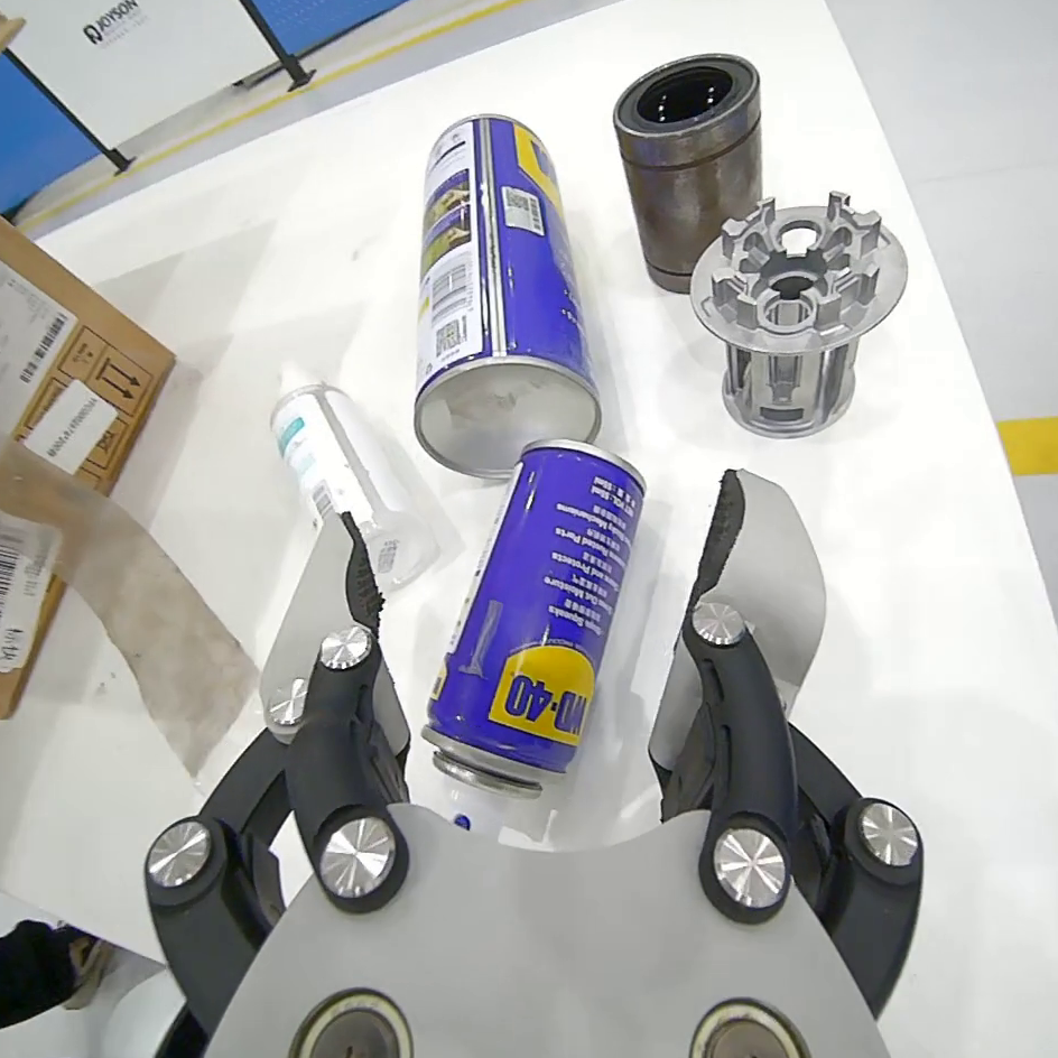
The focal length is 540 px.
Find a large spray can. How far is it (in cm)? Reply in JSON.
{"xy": [503, 290], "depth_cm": 18.3}
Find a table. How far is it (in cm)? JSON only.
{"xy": [896, 594], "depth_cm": 15.9}
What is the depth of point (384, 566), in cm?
20.4
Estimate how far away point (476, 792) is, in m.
0.17
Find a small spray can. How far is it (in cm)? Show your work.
Position in the image: (531, 605)
Endpoints: (483, 786), (596, 448)
Apparent size = √((596 - 483)² + (786 - 448)²) = 356 px
Real size ≈ 10.1 cm
Depth = focal length · real size / apparent size = 540 · 10.1 / 356 = 15.3 cm
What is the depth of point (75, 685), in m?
0.25
